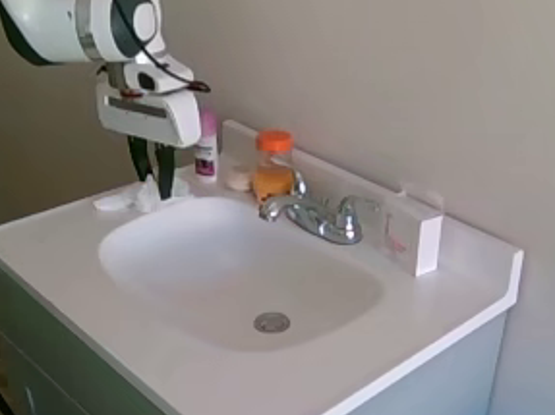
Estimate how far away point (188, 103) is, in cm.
106.5
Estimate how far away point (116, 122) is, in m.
1.16
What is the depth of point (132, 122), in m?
1.13
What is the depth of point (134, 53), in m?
0.98
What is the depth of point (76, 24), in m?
0.94
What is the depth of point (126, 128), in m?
1.14
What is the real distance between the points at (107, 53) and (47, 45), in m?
0.08
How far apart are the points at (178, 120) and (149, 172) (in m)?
0.16
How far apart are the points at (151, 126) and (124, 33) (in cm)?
17.3
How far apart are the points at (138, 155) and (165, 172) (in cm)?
6.0
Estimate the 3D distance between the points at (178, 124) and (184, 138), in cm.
2.1
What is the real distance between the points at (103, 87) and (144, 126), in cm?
9.8
